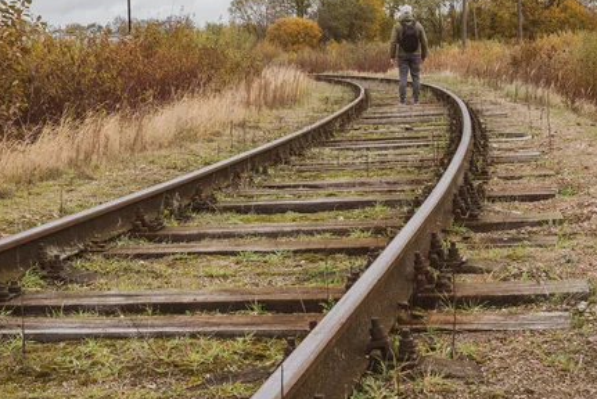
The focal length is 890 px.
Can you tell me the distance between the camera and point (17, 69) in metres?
9.53

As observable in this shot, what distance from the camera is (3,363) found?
3323 millimetres

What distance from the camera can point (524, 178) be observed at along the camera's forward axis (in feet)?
25.1

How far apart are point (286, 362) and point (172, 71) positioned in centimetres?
1274

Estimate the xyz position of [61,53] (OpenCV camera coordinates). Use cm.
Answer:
(-320, -198, 1202)

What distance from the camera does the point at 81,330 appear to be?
3563 millimetres

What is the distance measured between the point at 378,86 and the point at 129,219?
20.2 metres

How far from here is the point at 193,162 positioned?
31.1ft

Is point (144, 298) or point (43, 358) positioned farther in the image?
point (144, 298)

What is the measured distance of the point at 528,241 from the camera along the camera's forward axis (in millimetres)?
5105

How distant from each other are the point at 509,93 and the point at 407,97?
6.73 feet

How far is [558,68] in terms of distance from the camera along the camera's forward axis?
19757mm

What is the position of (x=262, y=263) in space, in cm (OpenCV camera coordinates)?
(-19, 35, 480)

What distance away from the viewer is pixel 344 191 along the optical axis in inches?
280

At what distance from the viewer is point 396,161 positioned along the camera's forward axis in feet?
28.9

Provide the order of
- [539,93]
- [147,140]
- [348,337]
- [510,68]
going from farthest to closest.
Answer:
[510,68]
[539,93]
[147,140]
[348,337]

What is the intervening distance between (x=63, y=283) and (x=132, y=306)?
799 mm

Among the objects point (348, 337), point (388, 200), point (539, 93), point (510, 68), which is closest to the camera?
point (348, 337)

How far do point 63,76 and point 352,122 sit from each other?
176 inches

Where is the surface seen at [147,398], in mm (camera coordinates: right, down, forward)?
(-500, 659, 2936)

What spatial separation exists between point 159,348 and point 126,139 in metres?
7.39

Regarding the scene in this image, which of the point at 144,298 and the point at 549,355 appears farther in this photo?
the point at 144,298

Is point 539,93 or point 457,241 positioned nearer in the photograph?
point 457,241
